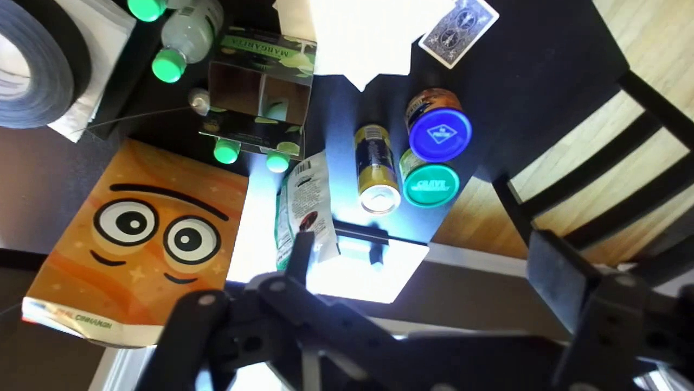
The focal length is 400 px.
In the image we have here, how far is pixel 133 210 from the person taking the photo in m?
0.515

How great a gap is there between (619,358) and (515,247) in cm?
214.5

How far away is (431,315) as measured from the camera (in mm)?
1730

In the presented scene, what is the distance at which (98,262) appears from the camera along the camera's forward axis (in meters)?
0.460

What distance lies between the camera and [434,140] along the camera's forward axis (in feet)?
1.858

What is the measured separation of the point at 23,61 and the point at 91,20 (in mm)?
99

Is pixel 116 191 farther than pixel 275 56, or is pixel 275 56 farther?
pixel 116 191

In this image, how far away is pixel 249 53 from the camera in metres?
0.453

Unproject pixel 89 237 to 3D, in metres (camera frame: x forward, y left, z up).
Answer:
(0.471, 0.308, -0.046)

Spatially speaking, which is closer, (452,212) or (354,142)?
(354,142)

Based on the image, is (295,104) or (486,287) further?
(486,287)

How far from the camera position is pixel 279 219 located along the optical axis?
2.057ft

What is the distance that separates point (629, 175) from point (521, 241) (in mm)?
553

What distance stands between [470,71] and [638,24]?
1.086 metres

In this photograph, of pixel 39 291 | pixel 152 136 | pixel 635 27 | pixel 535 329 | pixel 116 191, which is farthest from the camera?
pixel 535 329

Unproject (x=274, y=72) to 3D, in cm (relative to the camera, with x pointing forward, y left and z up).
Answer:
(43.5, 8.3, 13.7)

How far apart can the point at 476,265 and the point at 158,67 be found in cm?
190.3

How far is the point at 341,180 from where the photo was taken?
68.9 cm

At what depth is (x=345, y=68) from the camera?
0.547m

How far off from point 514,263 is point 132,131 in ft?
6.455

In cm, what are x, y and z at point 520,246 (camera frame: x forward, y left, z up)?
(205.0, -88.0, -25.1)

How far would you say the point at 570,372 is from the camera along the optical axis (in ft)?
0.241

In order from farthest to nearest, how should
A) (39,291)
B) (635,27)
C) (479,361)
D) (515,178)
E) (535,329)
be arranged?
(535,329) → (515,178) → (635,27) → (39,291) → (479,361)
